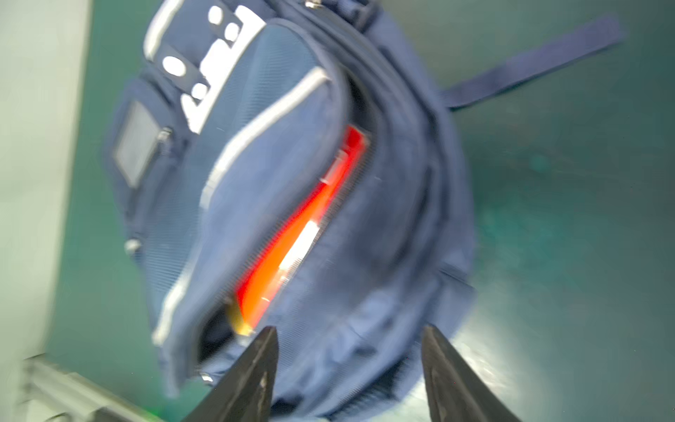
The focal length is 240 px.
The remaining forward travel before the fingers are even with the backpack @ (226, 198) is 0.069m.
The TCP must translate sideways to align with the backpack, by 0.069m left.
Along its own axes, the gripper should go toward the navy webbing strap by 0.219m right and 0.123m up.
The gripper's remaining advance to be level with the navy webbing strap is 0.177m.
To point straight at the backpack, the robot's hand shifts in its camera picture up.
